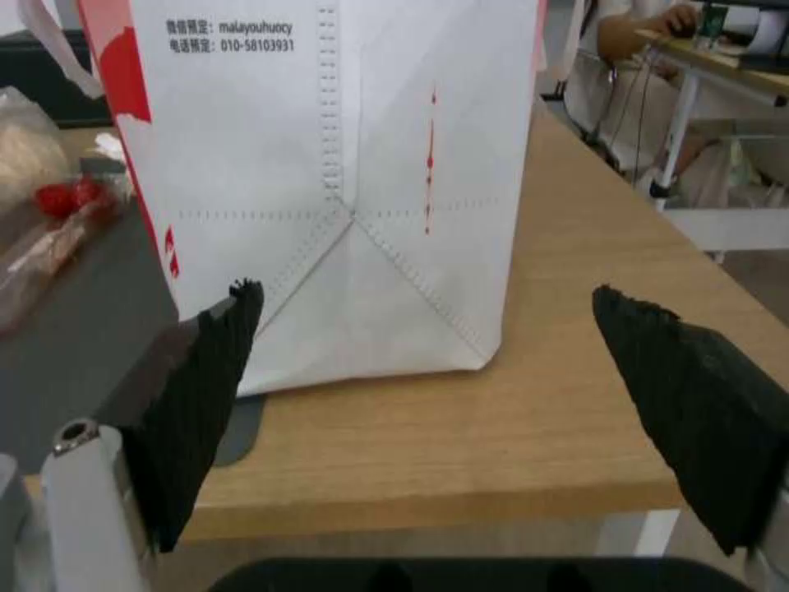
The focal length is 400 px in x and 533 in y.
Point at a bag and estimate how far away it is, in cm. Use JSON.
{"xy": [325, 149], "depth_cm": 20.3}
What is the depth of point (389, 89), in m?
0.20
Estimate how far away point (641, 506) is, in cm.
23.2
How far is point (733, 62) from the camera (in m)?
1.02
